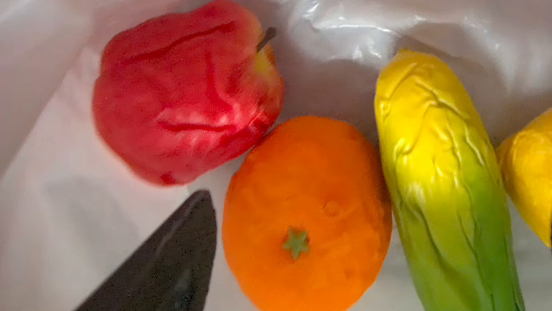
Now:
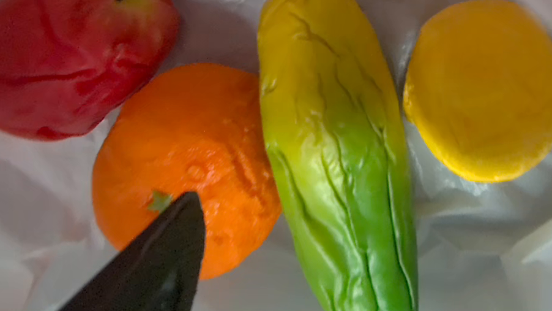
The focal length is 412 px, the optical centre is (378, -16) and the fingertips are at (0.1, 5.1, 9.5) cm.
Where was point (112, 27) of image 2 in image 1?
[258, 89]
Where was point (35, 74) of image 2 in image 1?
[192, 123]
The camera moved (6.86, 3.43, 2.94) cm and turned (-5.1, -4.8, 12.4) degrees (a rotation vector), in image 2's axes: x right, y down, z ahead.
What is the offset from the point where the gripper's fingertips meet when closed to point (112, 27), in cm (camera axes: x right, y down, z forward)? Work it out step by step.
In image 1: (258, 89)
Lens distortion: small
Without the rotation = (258, 89) rotated by (5.1, 4.8, -12.4) degrees = (317, 68)
Parallax in x = 317 - 112 = 205 px
Pixels from centre = 317 - 378 = -61 px
Depth = (focal length · move right - pixels from centre · move ahead) / parallax = (412 · 6.86 - (-61) · 2.94) / 205 = (2826.32 - (-179.34)) / 205 = 3005.66 / 205 = 14.7 cm
Right of the camera = (x - centre x) · depth / focal length = (112 - 378) · 14.7 / 412 = -9.5 cm
Down from the camera = (y - centre y) · depth / focal length = (27 - (-16)) · 14.7 / 412 = 1.5 cm
Offset = (right, down, depth) - fingertips = (-9.5, 1.5, 14.7) - (0.1, 5.1, 9.5) = (-9.6, -3.6, 5.2) cm
Would closing now pinch that exact spot? no
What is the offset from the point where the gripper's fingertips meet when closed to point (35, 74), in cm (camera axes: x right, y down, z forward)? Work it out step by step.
In image 1: (192, 123)
Lens distortion: small
Without the rotation = (192, 123) rotated by (5.1, 4.8, -12.4) degrees = (264, 111)
Parallax in x = 264 - 35 = 229 px
Pixels from centre = 264 - 378 = -114 px
Depth = (focal length · move right - pixels from centre · move ahead) / parallax = (412 · 6.86 - (-114) · 2.94) / 229 = (2826.32 - (-335.16)) / 229 = 3161.48 / 229 = 13.8 cm
Right of the camera ≈ -11.5 cm
Down from the camera ≈ 2.8 cm
Offset = (right, down, depth) - fingertips = (-11.5, 2.8, 13.8) - (0.1, 5.1, 9.5) = (-11.6, -2.3, 4.3) cm
Would closing now pinch that exact spot? no
